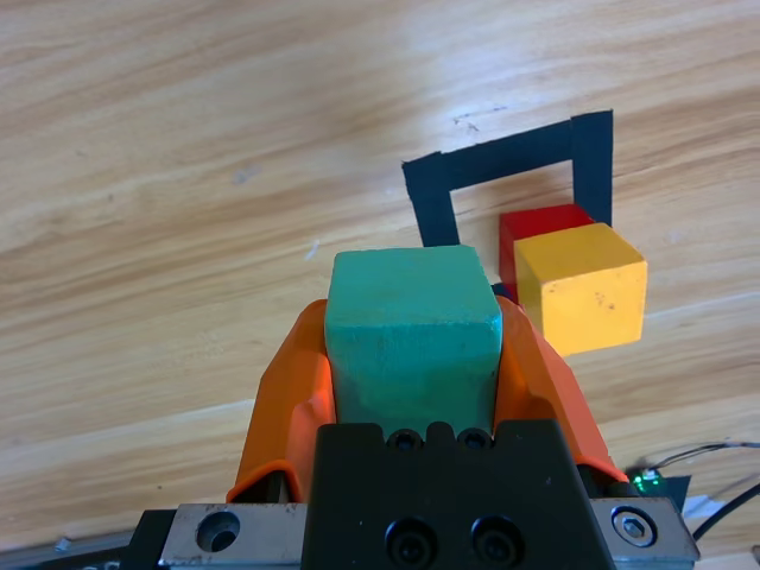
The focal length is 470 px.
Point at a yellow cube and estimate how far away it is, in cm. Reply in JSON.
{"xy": [582, 276], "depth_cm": 17.6}
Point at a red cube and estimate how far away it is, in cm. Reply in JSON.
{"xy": [524, 225], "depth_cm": 23.3}
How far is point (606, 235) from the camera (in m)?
0.194
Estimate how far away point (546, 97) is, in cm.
21.6
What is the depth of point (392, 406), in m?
0.117
